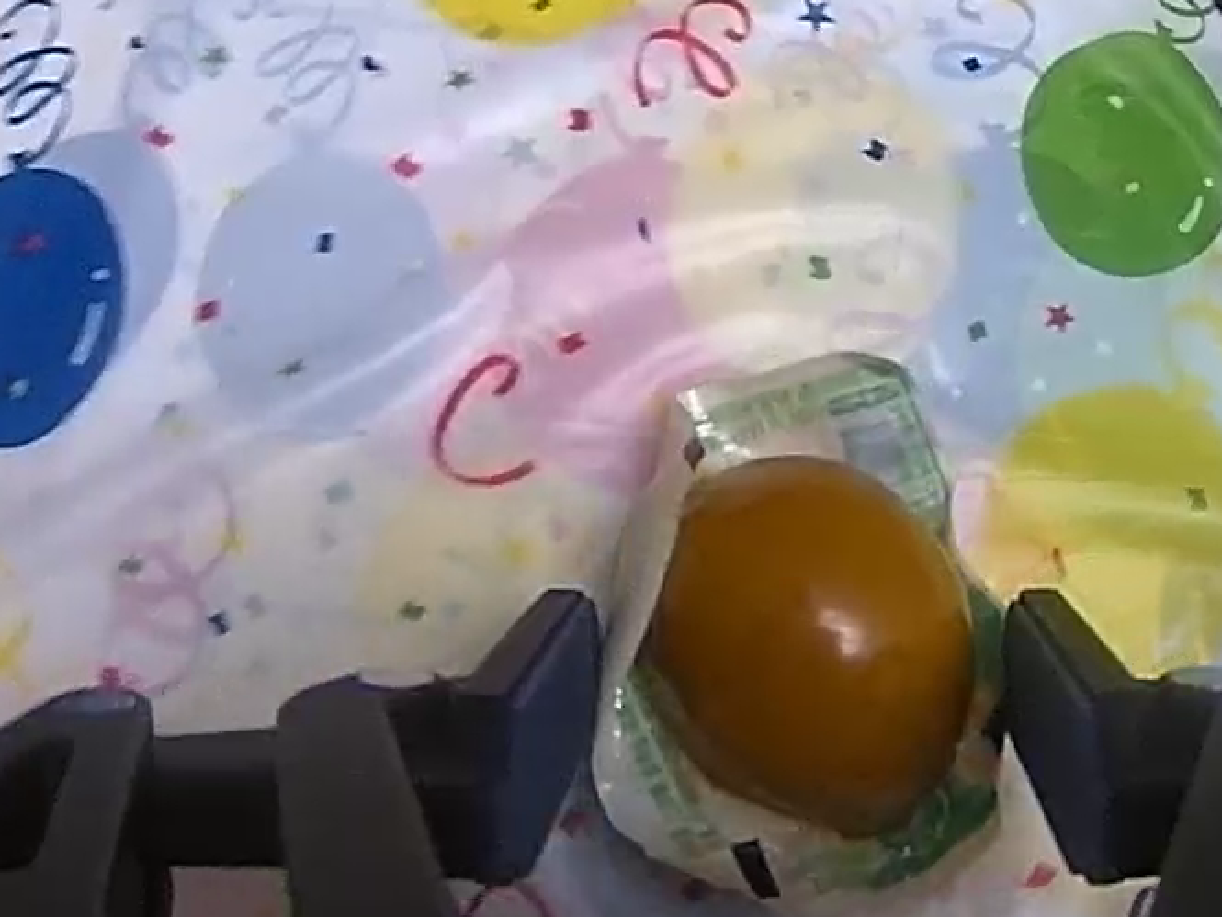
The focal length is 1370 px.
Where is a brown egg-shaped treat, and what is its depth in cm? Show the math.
Position in the image: (813, 620)
Edge pixels: (771, 807), (863, 474)
Apparent size = √((863 − 771)² + (807 − 474)²) = 345 px
Physical size ≈ 3.8 cm
Distance from the camera = focal length × physical size ÷ apparent size = 1370 × 3.8 ÷ 345 = 15.1 cm
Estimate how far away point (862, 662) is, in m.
0.14
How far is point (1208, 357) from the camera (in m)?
0.21
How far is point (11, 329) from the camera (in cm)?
18.2
